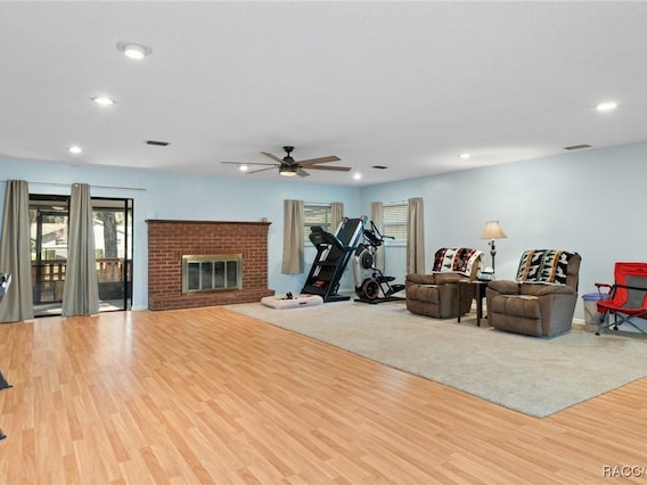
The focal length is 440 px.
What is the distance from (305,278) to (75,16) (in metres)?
7.52

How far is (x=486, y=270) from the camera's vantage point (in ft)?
23.4

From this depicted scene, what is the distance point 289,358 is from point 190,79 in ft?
9.11

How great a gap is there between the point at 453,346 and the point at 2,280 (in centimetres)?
417

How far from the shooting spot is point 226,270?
27.7ft

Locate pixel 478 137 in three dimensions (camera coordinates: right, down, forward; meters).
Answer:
(1.82, -1.24, 5.15)

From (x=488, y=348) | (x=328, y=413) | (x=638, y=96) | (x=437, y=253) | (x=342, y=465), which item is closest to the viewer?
(x=342, y=465)

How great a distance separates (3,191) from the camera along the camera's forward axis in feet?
21.3

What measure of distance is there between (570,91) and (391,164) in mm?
3601

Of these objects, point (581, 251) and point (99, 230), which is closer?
point (581, 251)

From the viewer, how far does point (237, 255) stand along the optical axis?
8503 millimetres

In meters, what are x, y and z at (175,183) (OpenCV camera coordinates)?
(-2.68, -1.07, 7.97)

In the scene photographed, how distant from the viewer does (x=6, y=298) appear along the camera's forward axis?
6.42 metres

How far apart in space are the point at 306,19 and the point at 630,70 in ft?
7.75

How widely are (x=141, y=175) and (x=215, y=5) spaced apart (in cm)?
606

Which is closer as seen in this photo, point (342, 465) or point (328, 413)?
point (342, 465)

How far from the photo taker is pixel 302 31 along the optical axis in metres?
2.46

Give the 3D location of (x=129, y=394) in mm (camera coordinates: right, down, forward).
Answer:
(-1523, 1192, 3433)

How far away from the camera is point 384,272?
381 inches

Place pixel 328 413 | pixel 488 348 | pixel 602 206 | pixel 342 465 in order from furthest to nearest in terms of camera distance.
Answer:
1. pixel 602 206
2. pixel 488 348
3. pixel 328 413
4. pixel 342 465

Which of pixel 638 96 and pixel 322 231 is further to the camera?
pixel 322 231

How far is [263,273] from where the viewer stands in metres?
8.83

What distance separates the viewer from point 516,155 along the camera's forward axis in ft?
20.8
